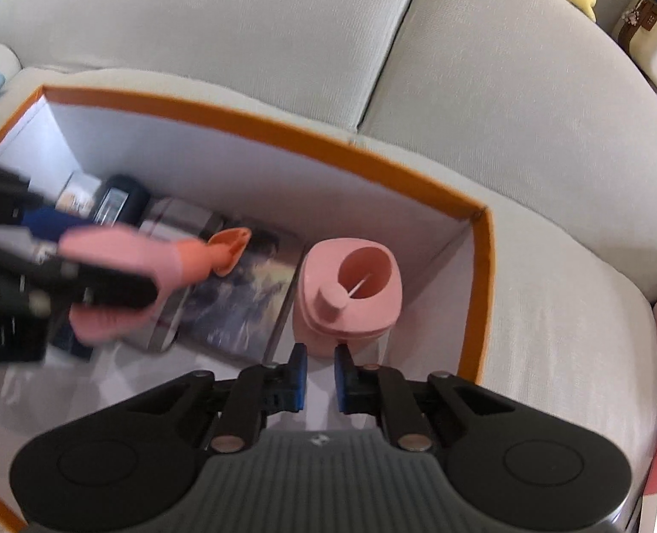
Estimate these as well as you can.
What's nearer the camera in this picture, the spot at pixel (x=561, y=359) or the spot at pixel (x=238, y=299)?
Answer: The spot at pixel (x=238, y=299).
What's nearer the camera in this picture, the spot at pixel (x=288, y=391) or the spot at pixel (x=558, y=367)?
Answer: The spot at pixel (x=288, y=391).
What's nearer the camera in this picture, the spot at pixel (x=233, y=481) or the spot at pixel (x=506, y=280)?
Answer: The spot at pixel (x=233, y=481).
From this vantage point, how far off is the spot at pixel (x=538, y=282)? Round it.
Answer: 27 cm.
